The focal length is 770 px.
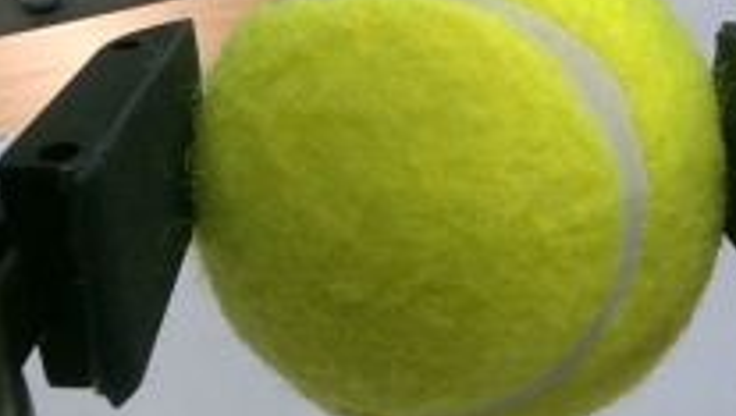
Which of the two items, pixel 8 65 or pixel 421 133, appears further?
pixel 8 65

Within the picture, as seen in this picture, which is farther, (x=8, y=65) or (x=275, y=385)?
(x=8, y=65)

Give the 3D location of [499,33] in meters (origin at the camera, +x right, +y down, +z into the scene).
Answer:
(0.014, -0.019, 0.082)

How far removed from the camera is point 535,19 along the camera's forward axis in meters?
0.084

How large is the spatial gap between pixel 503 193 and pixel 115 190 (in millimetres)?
40

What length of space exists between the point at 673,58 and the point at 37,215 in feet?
0.241

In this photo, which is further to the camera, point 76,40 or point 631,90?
point 76,40

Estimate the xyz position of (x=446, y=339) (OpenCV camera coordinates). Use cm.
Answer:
(0.9, 1.5, 8.9)

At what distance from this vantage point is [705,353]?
12.76 inches

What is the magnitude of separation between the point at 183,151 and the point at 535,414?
0.183 feet

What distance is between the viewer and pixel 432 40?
0.083 m

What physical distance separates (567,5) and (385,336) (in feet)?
0.143

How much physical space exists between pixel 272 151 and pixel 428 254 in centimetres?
2.2

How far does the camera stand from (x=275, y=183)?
0.092m

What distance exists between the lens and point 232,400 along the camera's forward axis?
0.943ft

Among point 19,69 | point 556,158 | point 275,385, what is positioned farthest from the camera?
point 19,69

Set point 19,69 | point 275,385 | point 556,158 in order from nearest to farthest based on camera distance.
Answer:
point 556,158 → point 275,385 → point 19,69

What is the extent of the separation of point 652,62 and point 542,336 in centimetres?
3.4

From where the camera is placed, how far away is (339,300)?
0.301 ft

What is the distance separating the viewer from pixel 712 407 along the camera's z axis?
308mm

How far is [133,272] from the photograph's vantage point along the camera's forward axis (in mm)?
87

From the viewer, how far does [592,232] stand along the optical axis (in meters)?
0.084

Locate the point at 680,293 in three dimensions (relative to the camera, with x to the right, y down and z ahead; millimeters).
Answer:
(38, 10, 93)
